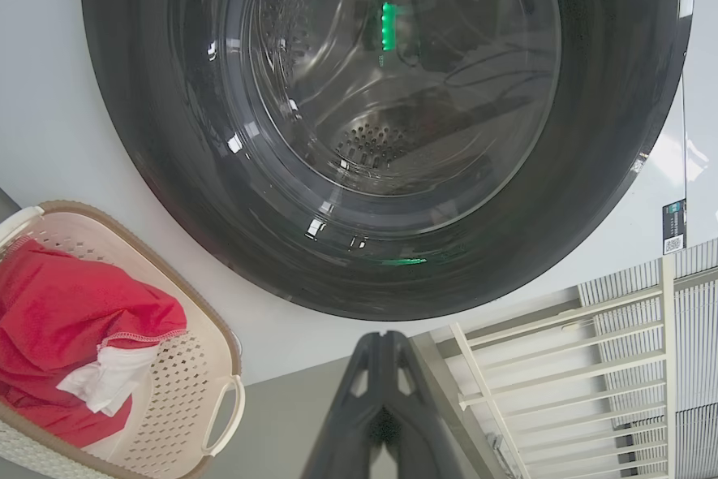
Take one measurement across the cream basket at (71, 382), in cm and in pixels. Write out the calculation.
Physical size ~ 23.7 cm
Endpoints: (17, 464), (157, 256)
Size in pixels = sqrt((157 - 17)**2 + (464 - 256)**2) = 251 px
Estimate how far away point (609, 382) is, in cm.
175.9
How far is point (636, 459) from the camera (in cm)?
203.2
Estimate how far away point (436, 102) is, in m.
0.390
